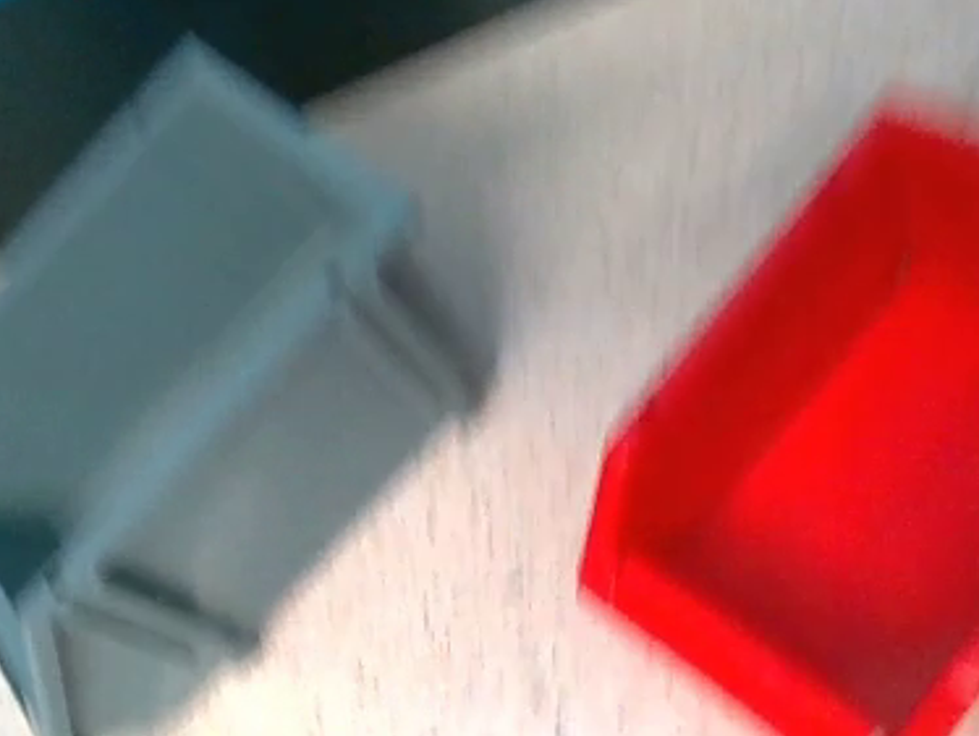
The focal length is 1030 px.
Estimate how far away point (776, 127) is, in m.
0.41
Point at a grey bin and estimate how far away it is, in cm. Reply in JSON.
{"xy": [74, 462], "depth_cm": 50.2}
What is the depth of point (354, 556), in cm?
42.9
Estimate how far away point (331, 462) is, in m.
0.39
